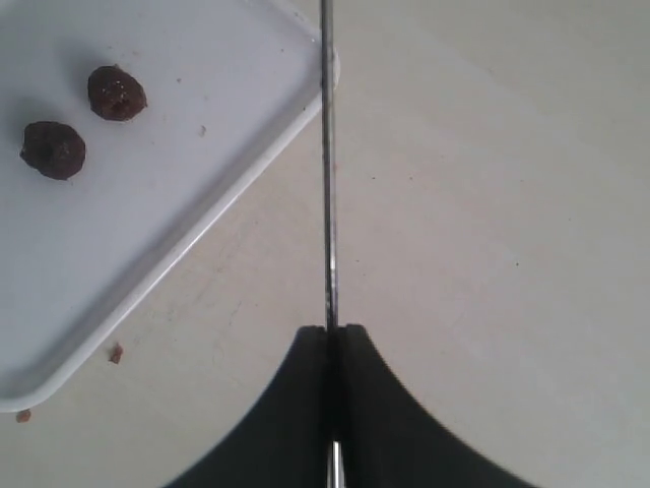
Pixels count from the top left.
From the camera's viewpoint, the farther of the spot at (277, 47) and the spot at (515, 453) is the spot at (277, 47).
The spot at (134, 169) lies at a distance from the spot at (277, 47) of about 106 mm.
The spot at (141, 297) has a depth from the camera of 252 mm.
In this image, the depth of the spot at (621, 342) is roughly 262 mm.
